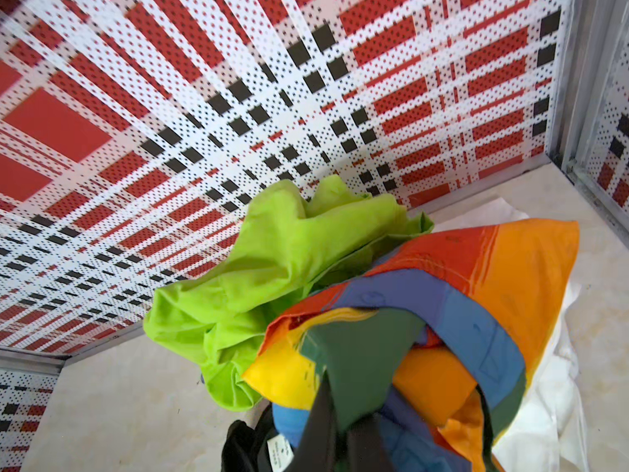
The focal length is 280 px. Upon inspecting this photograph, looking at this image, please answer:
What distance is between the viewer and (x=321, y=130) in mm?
371

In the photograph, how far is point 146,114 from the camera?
0.339 metres

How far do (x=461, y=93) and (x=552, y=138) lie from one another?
0.172m

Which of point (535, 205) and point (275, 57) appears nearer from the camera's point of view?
point (275, 57)

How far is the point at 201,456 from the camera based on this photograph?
1.444ft

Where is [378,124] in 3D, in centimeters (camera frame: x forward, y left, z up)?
(36.6, -8.8, 14.1)

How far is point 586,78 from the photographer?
0.279 metres

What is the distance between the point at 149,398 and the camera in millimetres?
556

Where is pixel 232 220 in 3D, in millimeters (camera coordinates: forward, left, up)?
(500, 137, 27)

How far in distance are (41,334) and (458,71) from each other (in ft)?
3.208

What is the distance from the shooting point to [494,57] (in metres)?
0.296

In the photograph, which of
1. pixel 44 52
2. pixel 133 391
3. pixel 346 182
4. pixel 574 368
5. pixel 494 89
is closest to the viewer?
pixel 574 368

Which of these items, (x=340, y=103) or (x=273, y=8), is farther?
(x=340, y=103)

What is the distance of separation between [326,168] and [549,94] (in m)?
0.311

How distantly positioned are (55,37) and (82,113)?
0.076 metres

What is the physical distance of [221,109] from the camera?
13.40 inches

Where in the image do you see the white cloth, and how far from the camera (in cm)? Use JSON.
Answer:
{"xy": [545, 394], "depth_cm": 23.4}

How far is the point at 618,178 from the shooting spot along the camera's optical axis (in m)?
0.320
